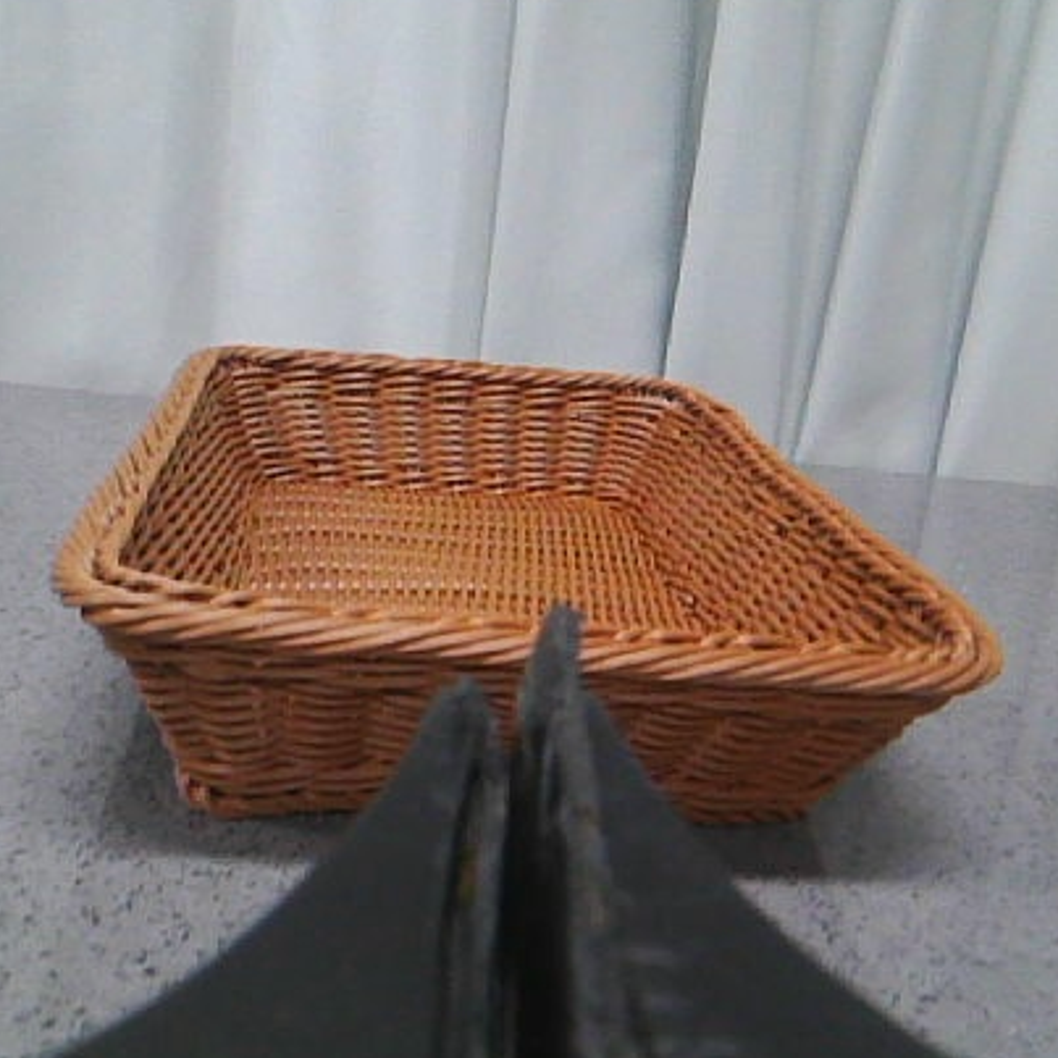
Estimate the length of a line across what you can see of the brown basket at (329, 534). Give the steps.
True span ≈ 24.1 cm
Opposite edges: (56, 579), (943, 589)
Span in pixels = √((943 − 56)² + (589 − 579)²) = 887 px
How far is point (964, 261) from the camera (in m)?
0.82
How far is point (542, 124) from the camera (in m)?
0.74
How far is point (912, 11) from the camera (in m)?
0.74
